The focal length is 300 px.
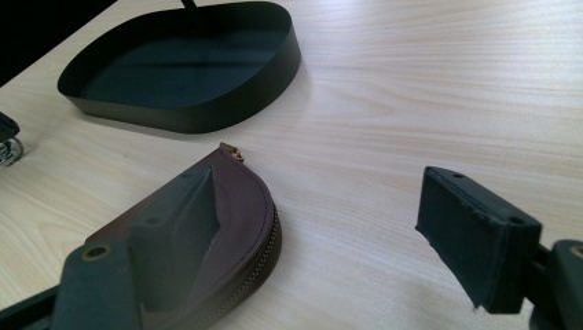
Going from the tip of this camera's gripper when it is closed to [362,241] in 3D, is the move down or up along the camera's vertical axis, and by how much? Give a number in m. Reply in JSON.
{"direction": "down", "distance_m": 0.033}

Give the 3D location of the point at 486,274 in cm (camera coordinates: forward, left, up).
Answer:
(7.0, -4.6, -2.6)

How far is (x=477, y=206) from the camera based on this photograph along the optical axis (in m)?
0.07

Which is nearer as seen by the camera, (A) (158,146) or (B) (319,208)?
(B) (319,208)

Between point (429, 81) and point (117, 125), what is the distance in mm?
283

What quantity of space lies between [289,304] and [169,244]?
98 mm

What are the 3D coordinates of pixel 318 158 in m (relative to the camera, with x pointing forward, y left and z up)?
(0.197, -0.018, 0.004)

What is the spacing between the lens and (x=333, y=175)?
186 millimetres

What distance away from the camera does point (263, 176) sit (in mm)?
201

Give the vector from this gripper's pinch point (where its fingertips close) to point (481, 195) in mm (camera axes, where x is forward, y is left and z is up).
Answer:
(-37, -39, -1)

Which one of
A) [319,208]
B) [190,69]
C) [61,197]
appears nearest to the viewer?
[319,208]

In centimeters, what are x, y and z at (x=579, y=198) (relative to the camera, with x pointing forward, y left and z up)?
(13.8, -13.4, -1.6)

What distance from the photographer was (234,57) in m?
0.30

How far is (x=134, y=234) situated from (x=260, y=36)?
0.944 feet

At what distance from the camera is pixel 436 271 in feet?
0.45

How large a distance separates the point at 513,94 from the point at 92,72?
44.7 cm

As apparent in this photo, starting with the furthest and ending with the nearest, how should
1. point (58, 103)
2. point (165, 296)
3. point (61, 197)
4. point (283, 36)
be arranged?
point (58, 103) → point (283, 36) → point (61, 197) → point (165, 296)

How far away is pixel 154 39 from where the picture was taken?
1.299 feet

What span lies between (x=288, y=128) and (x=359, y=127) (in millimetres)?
52

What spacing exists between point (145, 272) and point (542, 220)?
165 mm

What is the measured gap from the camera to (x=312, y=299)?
14.6 centimetres

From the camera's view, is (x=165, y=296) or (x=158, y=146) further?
(x=158, y=146)

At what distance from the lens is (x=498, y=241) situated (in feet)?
0.21

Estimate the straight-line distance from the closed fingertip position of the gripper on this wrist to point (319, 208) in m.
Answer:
0.07

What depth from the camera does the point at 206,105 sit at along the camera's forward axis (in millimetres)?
223

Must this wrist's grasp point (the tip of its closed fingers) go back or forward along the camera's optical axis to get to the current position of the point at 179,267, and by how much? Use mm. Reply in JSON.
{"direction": "back", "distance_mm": 41}

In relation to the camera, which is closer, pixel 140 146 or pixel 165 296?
pixel 165 296
